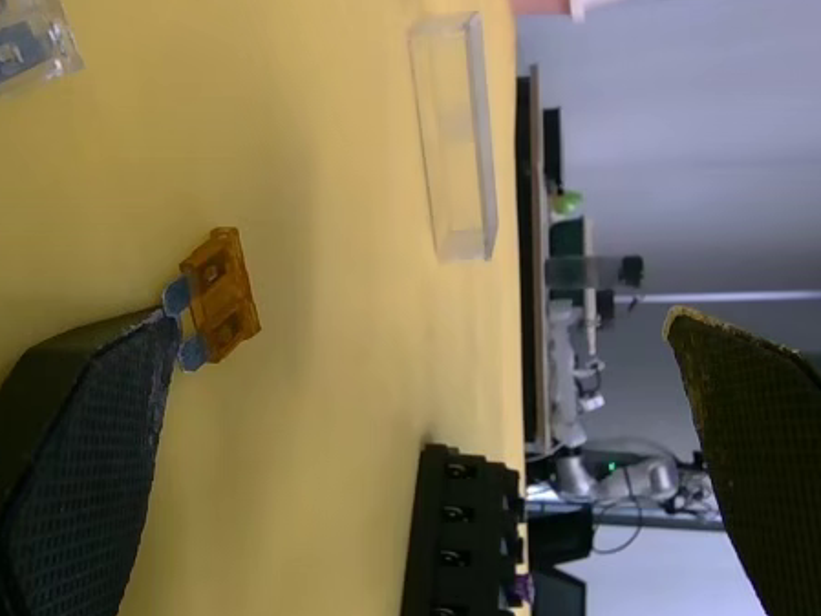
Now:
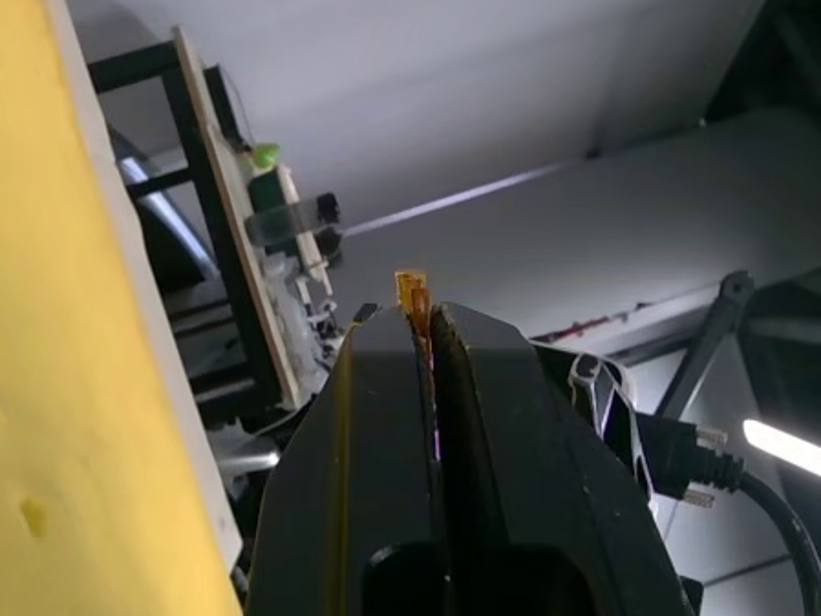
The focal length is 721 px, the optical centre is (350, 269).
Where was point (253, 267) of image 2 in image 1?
[542, 304]
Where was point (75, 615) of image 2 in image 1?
hidden
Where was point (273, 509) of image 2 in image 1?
on the gripper
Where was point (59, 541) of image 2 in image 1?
hidden
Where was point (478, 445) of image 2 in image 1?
on the gripper
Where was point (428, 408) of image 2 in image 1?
on the gripper
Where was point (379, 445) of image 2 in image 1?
on the gripper
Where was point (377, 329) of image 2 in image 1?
on the gripper
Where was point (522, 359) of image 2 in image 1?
on the gripper
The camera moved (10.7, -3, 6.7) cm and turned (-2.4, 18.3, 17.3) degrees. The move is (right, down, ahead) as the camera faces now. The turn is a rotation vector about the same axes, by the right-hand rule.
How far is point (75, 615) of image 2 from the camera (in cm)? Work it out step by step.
In image 1: hidden, so can't triangulate
Depth by eye: about 32.3 cm
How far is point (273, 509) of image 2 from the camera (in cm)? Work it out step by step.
In image 1: it moves with the camera, so can't triangulate
Depth by eye: about 6.3 cm
